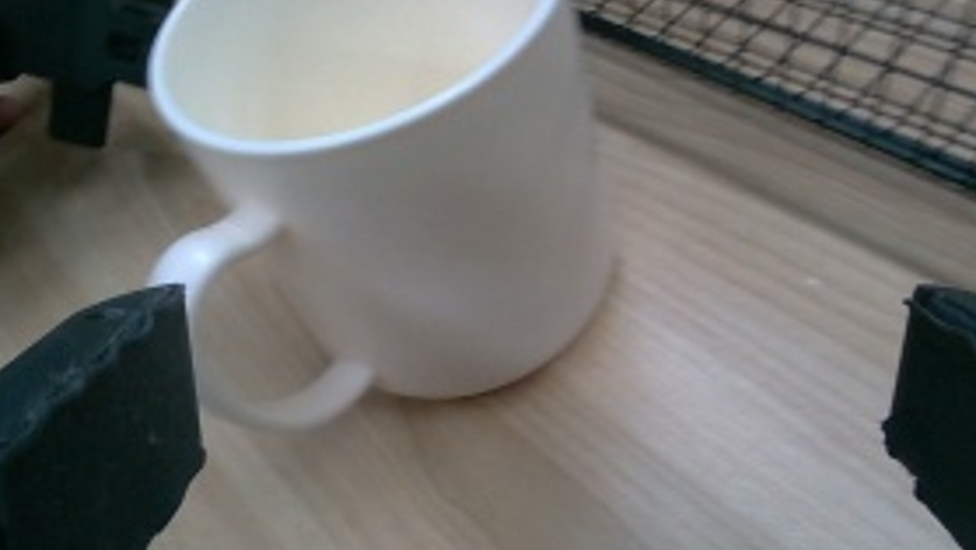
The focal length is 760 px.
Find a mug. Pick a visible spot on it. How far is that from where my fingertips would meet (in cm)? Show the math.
Where the fingertips would meet: at (538, 310), depth ≈ 11.2 cm
Mug: at (414, 145), depth ≈ 12.6 cm
Ahead = object depth - fingertip depth = 12.6 - 11.2 = 1.4 cm
Right of the fingertips ≈ -1.9 cm
Down from the fingertips ≈ -2.6 cm
Total distance = √(ahead² + right² + down²) = √(1.4² + (-1.9)² + (-2.6)²) = 3.5 cm
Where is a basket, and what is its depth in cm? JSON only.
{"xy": [963, 5], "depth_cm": 22.7}
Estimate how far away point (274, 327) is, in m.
0.22
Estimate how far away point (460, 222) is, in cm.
14.1
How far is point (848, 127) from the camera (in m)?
0.20
